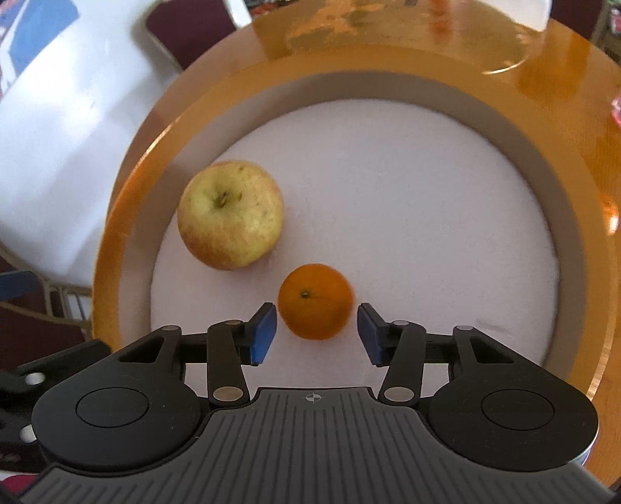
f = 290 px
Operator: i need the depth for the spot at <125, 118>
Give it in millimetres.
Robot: about 1010 millimetres
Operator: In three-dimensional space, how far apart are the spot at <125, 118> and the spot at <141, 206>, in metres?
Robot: about 1.159 metres
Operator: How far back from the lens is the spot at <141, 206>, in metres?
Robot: about 0.258 metres
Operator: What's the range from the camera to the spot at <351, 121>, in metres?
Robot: about 0.258 metres
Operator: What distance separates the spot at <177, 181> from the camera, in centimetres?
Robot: about 27.7 centimetres
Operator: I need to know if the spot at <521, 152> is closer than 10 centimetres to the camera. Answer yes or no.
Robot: no
